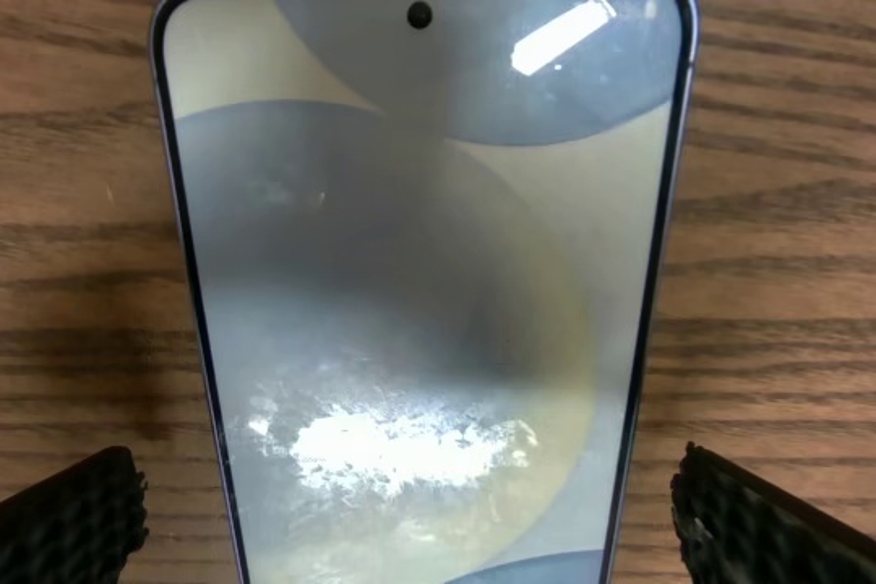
(1) how far is the phone at column 422, row 146 in front of gripper along the direction its pointing
[m]
Solution: 0.008 m
(2) how far left right up down to get on the phone at column 422, row 146
[m]
Solution: 0.005 m to the right / 0.057 m up
